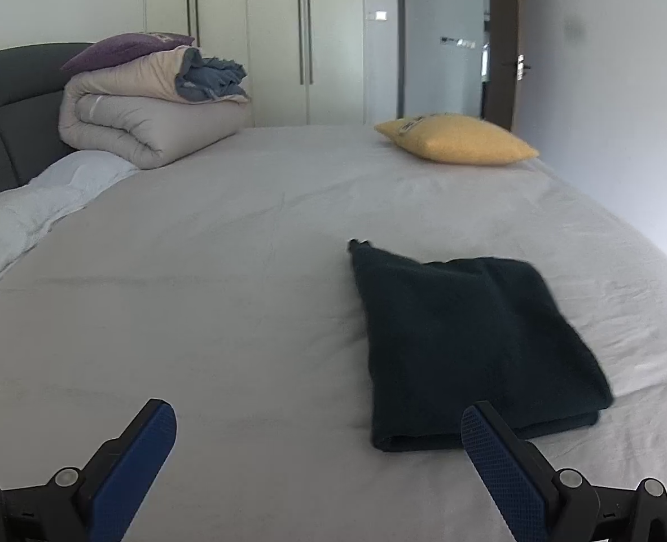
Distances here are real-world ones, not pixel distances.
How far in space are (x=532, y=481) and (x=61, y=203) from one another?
3.800 feet

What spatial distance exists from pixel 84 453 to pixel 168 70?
42.82 inches

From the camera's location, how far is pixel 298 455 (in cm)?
25.3

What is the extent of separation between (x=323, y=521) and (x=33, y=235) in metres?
0.945

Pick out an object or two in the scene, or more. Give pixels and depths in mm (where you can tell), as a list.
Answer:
- white bed sheet (216, 290): 462 mm
- rolled beige duvet (148, 110): 918 mm
- yellow pillow (459, 141): 943 mm
- dark green folded garment (470, 341)

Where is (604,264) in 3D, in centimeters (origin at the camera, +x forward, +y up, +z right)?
(51.9, 2.9, 52.2)

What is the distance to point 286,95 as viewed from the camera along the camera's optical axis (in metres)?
2.203

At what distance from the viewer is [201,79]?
100.8 centimetres

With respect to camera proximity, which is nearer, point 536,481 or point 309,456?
point 536,481

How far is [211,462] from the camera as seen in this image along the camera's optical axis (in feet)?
0.794

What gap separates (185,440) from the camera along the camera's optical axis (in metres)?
0.258

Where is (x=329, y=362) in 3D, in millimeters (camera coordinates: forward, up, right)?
(348, -94, -4)

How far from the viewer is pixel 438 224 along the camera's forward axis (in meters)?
0.630

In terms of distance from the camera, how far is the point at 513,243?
0.571 metres

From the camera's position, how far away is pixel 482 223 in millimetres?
638

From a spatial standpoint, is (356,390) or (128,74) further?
(128,74)

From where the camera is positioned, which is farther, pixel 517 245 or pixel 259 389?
pixel 517 245

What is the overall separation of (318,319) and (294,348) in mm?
55
